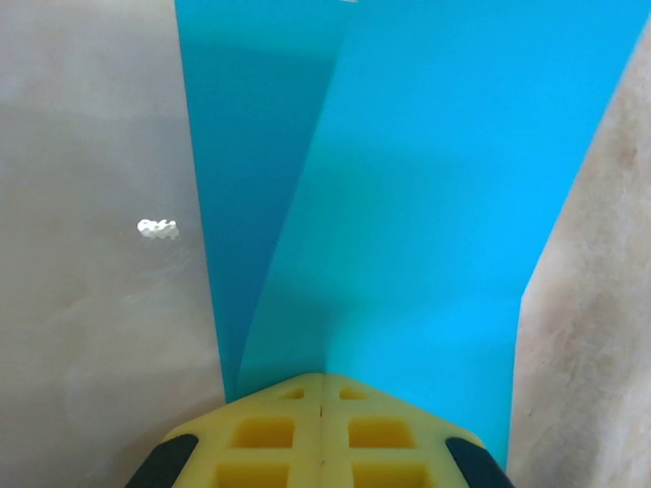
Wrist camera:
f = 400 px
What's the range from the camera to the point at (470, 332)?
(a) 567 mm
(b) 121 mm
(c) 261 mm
b
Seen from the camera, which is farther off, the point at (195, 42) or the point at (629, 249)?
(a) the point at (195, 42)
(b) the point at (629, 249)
b
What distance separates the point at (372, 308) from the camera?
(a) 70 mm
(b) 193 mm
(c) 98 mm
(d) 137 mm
c
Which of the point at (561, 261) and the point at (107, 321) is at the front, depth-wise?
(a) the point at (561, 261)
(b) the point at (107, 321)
b
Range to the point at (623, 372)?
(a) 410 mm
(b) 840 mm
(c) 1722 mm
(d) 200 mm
d
